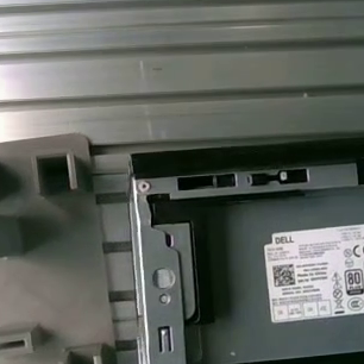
Looking at this photo, what's the depth of the spot at (217, 81)? Use cm. Format: JSON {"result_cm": 39.8}
Looking at this photo, what's the depth of the spot at (314, 157)? Use cm. Format: JSON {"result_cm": 22.5}
Looking at this photo, what's the depth of the spot at (205, 296)? Use cm. Format: JSON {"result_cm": 21.2}
Looking at this photo, what's the depth of the spot at (74, 198)? Use cm. Format: JSON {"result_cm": 36.9}
Looking at this photo, what's the depth of the spot at (2, 281)? Use cm. Format: JSON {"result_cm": 35.4}
